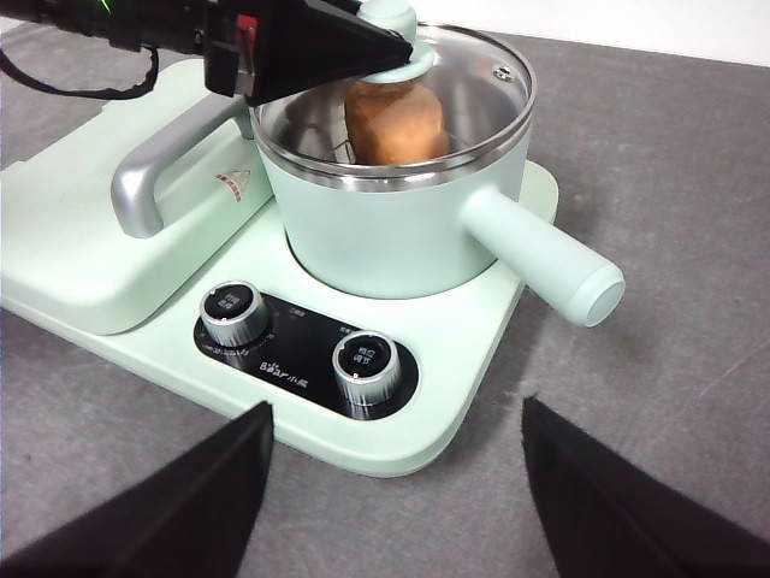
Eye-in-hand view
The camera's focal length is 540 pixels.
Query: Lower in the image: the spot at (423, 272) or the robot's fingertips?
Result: The robot's fingertips
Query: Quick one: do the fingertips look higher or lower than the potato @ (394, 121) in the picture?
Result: Lower
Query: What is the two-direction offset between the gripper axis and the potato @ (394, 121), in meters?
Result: left by 0.001, up by 0.049
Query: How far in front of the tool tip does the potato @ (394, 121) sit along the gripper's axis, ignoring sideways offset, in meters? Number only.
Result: 0.207
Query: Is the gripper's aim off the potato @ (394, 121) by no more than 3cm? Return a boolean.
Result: False
